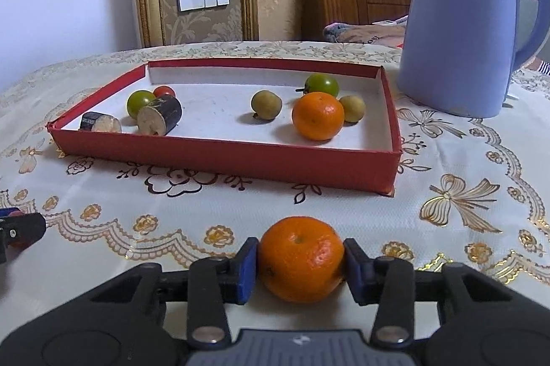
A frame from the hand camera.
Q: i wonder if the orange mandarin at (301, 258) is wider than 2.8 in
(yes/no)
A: No
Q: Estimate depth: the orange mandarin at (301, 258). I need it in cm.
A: 11.8 cm
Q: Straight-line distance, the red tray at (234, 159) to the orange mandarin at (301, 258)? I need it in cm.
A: 12.0 cm
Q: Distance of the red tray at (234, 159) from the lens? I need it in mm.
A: 220 mm
